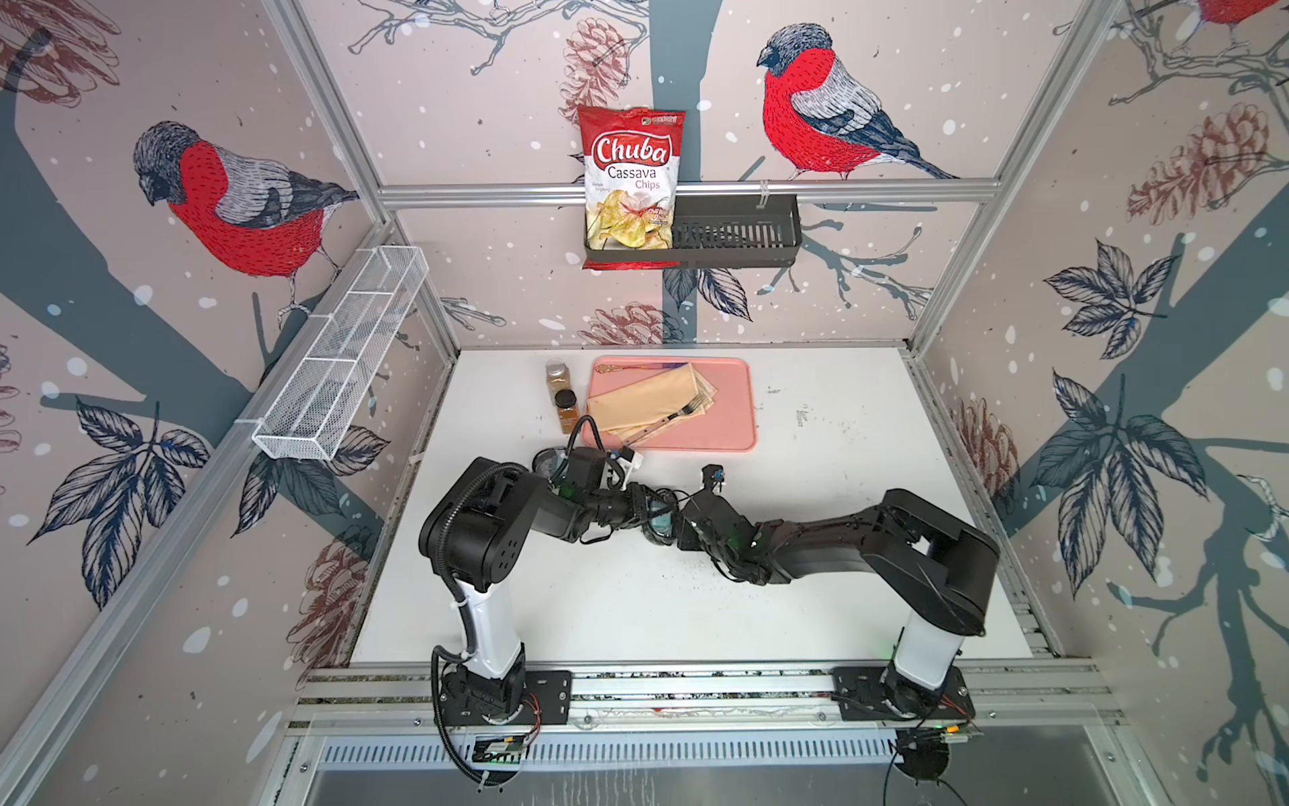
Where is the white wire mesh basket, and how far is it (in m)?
(378, 285), 0.910 m
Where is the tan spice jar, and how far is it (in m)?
(557, 375), 1.048 m
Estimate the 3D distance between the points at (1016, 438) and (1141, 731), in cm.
46.5
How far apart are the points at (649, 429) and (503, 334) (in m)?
0.471
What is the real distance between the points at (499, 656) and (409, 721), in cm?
26.0
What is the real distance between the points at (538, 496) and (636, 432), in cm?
50.9
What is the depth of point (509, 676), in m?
0.659
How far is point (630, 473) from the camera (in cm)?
90.4
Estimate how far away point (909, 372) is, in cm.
119.9
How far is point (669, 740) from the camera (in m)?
0.715
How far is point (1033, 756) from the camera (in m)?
0.707
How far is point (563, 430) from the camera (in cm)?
105.3
